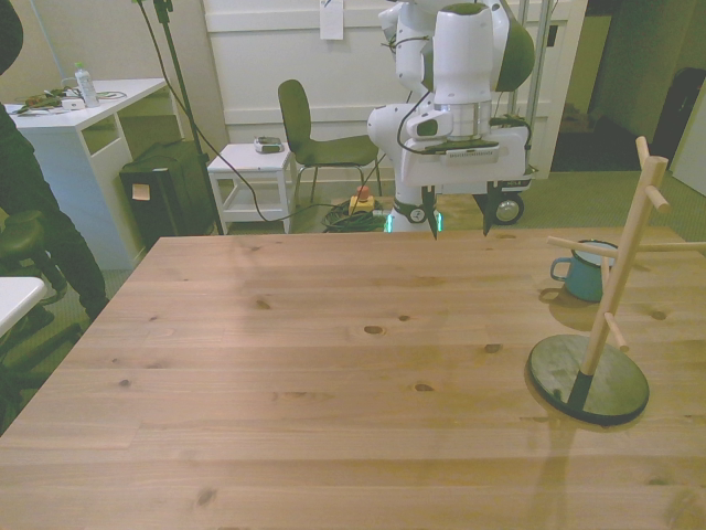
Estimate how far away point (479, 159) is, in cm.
68.2
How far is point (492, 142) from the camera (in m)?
0.670
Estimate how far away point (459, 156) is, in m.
0.684
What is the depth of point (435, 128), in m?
0.649
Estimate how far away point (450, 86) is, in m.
0.625
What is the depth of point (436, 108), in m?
0.659
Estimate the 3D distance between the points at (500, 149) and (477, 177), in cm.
5.4
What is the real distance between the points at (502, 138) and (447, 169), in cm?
9.4
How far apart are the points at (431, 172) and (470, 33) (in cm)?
20.2
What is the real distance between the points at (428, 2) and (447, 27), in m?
0.263
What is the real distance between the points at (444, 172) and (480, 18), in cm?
21.9
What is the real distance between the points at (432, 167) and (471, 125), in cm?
8.8
